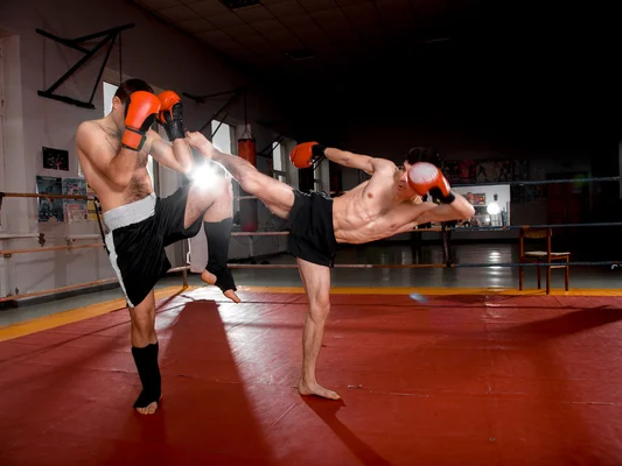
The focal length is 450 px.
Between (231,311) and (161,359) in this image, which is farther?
(231,311)

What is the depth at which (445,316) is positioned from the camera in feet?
11.2

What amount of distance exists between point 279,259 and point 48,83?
556 cm

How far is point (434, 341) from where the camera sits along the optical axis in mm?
2755

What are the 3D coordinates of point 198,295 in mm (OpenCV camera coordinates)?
(-1138, 635, 4575)

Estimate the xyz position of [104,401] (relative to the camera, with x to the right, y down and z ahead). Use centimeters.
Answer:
(-90, 74, 197)

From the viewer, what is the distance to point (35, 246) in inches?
189

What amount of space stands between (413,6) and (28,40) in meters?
5.17

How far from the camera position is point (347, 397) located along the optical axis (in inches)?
76.1

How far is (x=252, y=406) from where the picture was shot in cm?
186

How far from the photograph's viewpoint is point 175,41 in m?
7.06

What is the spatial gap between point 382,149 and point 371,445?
40.4ft

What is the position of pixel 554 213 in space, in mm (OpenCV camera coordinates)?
(6745, -532, 12512)

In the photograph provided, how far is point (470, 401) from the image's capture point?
187 cm

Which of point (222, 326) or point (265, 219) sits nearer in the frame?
point (222, 326)

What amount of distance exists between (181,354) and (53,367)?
2.21ft

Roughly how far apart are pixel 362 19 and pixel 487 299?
5.26 m

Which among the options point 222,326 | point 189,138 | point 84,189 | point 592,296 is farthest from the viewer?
point 84,189

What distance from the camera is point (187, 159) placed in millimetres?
1841

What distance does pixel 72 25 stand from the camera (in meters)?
5.21

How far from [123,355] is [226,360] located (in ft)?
2.16

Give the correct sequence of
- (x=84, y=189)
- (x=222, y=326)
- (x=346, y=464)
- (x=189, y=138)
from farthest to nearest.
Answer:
1. (x=84, y=189)
2. (x=222, y=326)
3. (x=189, y=138)
4. (x=346, y=464)
